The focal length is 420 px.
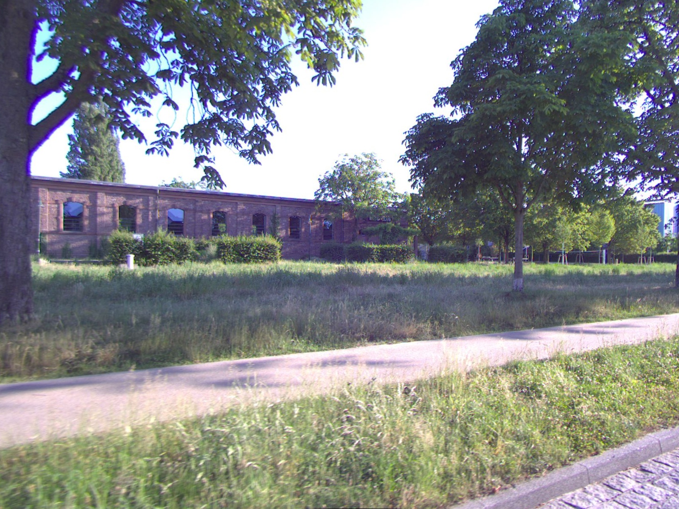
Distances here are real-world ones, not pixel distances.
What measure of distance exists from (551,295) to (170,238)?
25.5 meters

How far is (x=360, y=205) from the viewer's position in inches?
1777

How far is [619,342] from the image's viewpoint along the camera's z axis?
5.88 metres

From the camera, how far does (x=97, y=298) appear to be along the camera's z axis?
6766mm

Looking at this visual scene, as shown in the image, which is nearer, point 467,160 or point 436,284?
point 467,160

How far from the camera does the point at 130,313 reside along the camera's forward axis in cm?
609

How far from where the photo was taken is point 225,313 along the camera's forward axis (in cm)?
647

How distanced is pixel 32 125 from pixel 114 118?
3.49 ft

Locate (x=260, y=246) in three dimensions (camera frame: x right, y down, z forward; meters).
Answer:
(-5.93, -0.59, 31.79)

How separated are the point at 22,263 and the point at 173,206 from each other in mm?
56218

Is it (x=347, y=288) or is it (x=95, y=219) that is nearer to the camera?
(x=347, y=288)

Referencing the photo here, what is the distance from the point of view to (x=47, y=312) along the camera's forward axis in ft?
19.1

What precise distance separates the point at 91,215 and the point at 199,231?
31.7ft

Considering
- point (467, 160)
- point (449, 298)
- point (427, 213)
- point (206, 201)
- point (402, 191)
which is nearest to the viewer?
point (449, 298)

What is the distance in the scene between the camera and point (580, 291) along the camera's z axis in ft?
38.1

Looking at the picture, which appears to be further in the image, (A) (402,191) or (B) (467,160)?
(A) (402,191)

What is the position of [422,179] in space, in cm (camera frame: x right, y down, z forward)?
(201, -176, 1008)

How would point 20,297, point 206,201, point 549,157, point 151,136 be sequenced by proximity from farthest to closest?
point 206,201 → point 549,157 → point 151,136 → point 20,297

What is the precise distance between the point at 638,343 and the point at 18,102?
9440 millimetres

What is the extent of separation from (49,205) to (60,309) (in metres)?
38.8

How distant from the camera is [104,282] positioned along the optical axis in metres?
9.43

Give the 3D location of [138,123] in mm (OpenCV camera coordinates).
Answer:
(-3117, -1962, 6702)

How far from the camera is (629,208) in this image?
54.6m
